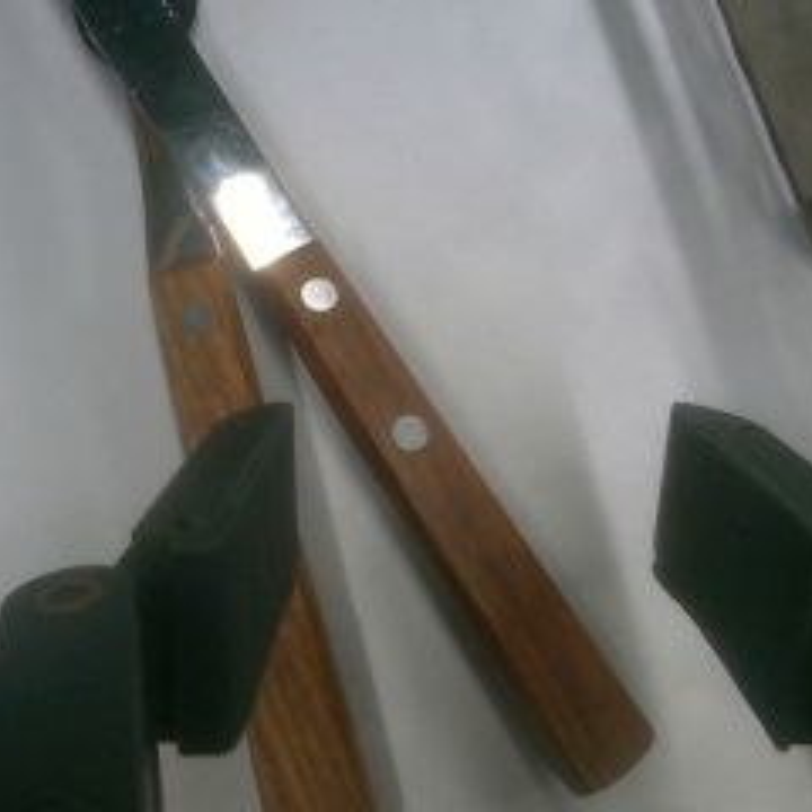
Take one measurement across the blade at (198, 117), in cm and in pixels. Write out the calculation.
Actual span ≈ 1.4 cm
Edge pixels: (160, 144), (224, 100)
Apparent span = √((224 − 160)² + (144 − 100)²) = 78 px
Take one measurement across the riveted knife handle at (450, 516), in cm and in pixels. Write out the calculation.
Actual span ≈ 1.3 cm
Edge pixels: (421, 536), (489, 491)
Apparent span = √((489 − 421)² + (536 − 491)²) = 82 px
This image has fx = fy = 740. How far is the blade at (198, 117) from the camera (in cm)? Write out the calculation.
Distance from the camera = focal length × actual span ÷ apparent span = 740 × 1.4 ÷ 78 = 13.3 cm
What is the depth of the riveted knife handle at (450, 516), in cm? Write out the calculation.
Distance from the camera = focal length × actual span ÷ apparent span = 740 × 1.3 ÷ 82 = 11.7 cm
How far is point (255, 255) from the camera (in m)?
0.125
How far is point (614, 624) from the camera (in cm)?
12.5
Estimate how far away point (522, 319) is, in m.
0.134
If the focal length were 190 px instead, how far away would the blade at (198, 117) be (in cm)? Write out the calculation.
Distance from the camera = focal length × actual span ÷ apparent span = 190 × 1.4 ÷ 78 = 3.4 cm
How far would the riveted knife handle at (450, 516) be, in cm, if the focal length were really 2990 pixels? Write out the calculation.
Distance from the camera = focal length × actual span ÷ apparent span = 2990 × 1.3 ÷ 82 = 47.4 cm
